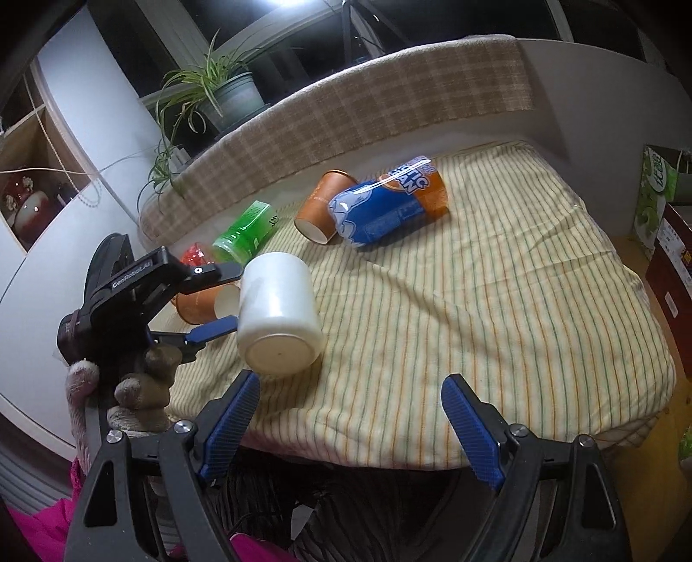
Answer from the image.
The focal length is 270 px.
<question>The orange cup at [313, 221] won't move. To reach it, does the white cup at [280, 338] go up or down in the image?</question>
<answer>up</answer>
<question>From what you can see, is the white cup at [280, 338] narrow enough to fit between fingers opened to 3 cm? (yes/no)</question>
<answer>No</answer>
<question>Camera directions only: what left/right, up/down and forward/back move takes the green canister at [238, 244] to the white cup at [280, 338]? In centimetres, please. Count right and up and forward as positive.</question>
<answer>[12, -11, -20]</answer>
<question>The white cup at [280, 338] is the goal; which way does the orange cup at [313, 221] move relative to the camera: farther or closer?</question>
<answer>closer</answer>
